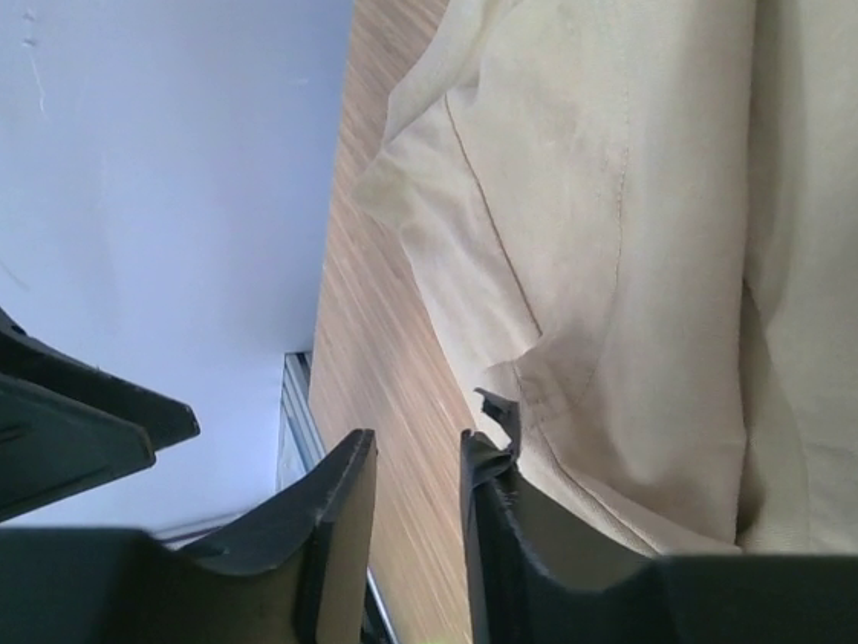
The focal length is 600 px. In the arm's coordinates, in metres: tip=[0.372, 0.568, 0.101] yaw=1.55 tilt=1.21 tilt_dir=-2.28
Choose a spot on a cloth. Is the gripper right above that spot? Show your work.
Cloth: at (647, 202)
Spot straight below the gripper: (607, 406)
Gap right in the picture: about 0.013 m
Gap up in the picture: about 0.057 m
Picture right, in the arm's axes = (cos(yaw), sin(yaw)) = (cos(1.55), sin(1.55)) = (0.021, 1.000)
Picture up, in the arm's axes = (-sin(yaw), cos(yaw)) = (-1.000, 0.021)
Move = gap right * picture right + gap up * picture up = 0.013 * (0.021, 1.000) + 0.057 * (-1.000, 0.021) = (-0.057, 0.014) m
Goal = tip + move = (0.372, 0.568) + (-0.057, 0.014) = (0.315, 0.582) m
Length of the move = sqrt((-0.057)^2 + 0.014^2) = 0.059 m
Lined up (within 0.02 m)? 0.059 >= 0.02, so no
